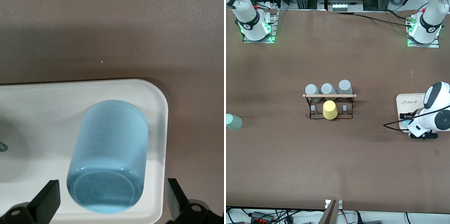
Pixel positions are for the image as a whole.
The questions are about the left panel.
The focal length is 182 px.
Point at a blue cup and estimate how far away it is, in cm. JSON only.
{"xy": [109, 157], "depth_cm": 12.4}
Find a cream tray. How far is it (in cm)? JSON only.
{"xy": [158, 100], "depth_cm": 18.9}
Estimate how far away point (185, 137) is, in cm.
21.1
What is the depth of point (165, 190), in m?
0.250
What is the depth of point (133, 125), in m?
0.167
